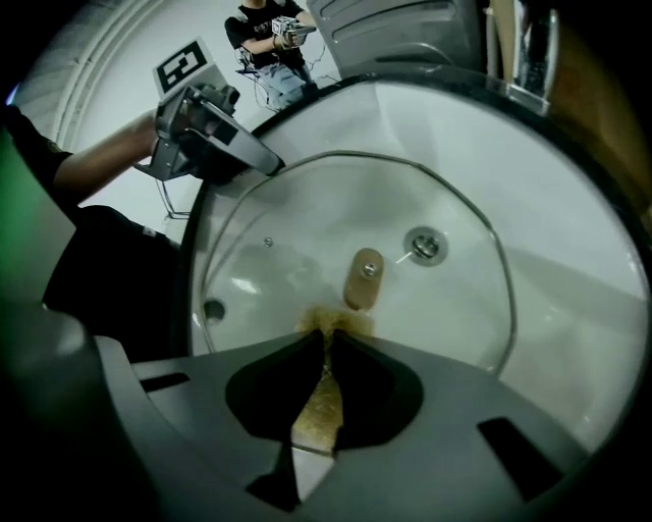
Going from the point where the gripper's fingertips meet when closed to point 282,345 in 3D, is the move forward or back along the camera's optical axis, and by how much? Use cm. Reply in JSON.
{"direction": "back", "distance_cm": 2.7}

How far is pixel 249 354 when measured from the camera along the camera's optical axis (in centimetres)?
6.5

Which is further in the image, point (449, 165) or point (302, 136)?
point (302, 136)

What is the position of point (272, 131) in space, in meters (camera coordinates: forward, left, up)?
(0.189, 0.084, 0.196)

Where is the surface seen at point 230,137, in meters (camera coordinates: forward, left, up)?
(0.109, 0.092, 0.116)

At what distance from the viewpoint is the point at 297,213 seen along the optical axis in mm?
210

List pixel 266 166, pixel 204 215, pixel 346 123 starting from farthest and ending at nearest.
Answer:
1. pixel 346 123
2. pixel 204 215
3. pixel 266 166

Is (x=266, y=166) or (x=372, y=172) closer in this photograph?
(x=266, y=166)

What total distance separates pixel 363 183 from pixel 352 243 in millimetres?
101

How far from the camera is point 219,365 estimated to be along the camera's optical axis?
5.1cm

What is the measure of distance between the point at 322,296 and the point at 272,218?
125 mm

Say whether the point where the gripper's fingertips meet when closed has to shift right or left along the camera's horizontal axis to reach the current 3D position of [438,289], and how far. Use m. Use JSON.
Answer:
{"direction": "right", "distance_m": 0.134}

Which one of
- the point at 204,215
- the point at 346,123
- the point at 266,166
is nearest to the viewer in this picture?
the point at 266,166

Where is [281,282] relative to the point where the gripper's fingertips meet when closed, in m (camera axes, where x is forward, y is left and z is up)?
(0.060, 0.044, 0.027)

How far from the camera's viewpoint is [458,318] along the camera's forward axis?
0.13m

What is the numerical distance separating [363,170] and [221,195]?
221 millimetres

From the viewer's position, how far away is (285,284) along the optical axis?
0.548ft

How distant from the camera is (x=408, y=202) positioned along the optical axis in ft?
0.67

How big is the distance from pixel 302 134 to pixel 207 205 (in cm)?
17.9

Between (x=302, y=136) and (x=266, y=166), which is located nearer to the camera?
(x=266, y=166)

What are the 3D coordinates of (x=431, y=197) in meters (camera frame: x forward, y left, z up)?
(0.190, -0.149, 0.090)

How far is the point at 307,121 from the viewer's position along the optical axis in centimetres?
19.3

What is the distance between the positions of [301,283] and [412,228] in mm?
164

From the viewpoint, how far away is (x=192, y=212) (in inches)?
5.75

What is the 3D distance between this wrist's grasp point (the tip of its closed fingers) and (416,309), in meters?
0.12

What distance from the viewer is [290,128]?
7.66 inches

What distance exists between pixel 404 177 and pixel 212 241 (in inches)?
11.13
